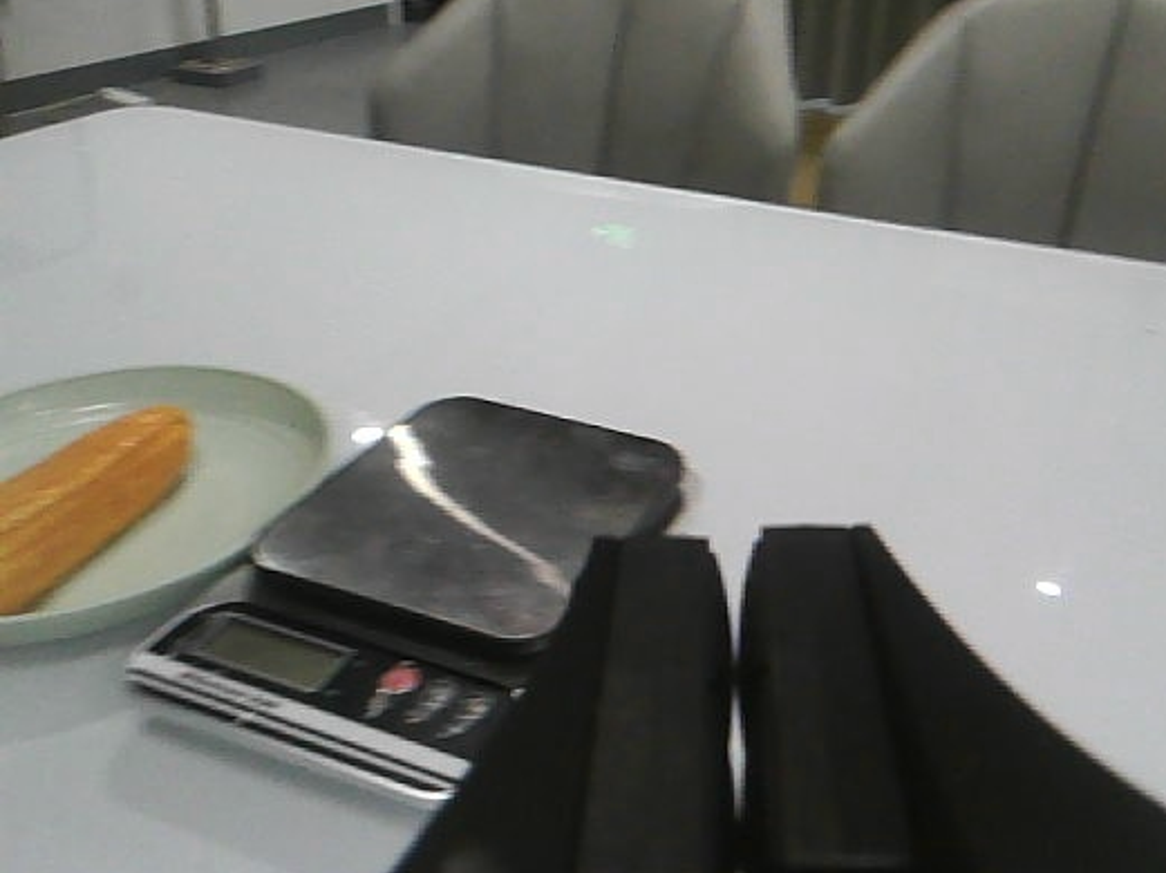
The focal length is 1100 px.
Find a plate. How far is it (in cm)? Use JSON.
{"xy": [260, 437], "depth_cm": 54.4}
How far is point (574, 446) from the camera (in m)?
0.495
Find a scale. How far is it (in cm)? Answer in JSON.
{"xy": [374, 634], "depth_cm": 40.0}
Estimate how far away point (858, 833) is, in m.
0.073
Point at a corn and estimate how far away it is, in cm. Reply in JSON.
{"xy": [97, 484], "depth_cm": 45.3}
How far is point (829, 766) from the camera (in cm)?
7.9
